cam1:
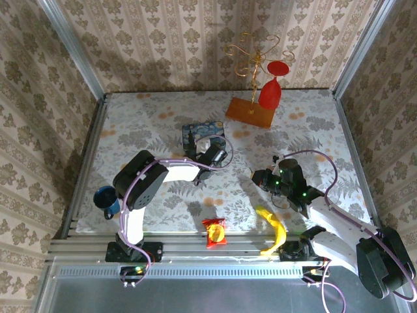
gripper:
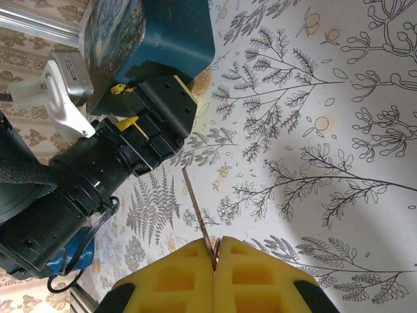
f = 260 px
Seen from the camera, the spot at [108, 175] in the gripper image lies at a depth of twenty-one centimetres.
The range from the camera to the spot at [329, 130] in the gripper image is sixteen centimetres.
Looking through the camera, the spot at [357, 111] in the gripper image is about fourteen centimetres away.
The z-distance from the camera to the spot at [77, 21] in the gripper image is seventy-four centimetres.
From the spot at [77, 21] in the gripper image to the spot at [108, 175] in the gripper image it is seventy-three centimetres.
